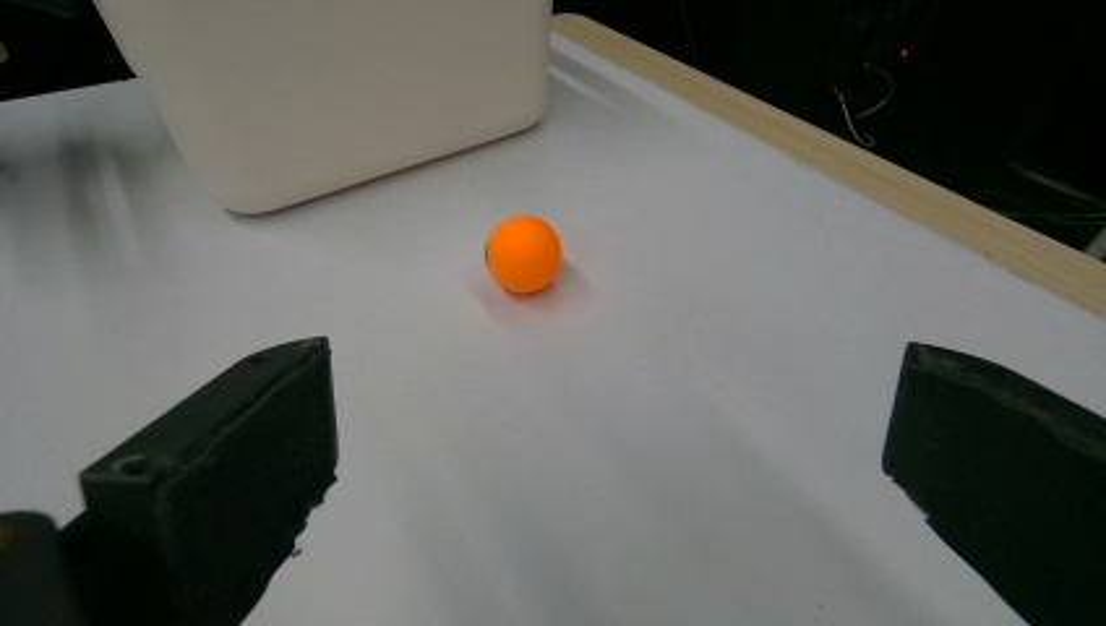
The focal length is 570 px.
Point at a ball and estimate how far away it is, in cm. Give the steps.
Position in the image: (523, 251)
Endpoints: (524, 215), (524, 296)
Apparent span = 296 - 215 = 81 px
Actual span ≈ 4.1 cm
Distance from the camera = focal length × actual span / apparent span = 570 × 4.1 / 81 = 28.9 cm
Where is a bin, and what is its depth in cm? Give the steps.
Position in the image: (327, 89)
Endpoints: (157, 106), (543, 106)
Apparent span = 543 - 157 = 386 px
Actual span ≈ 23.5 cm
Distance from the camera = focal length × actual span / apparent span = 570 × 23.5 / 386 = 34.7 cm
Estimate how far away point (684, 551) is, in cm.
20.6
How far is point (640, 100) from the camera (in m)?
0.462
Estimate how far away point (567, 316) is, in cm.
29.0
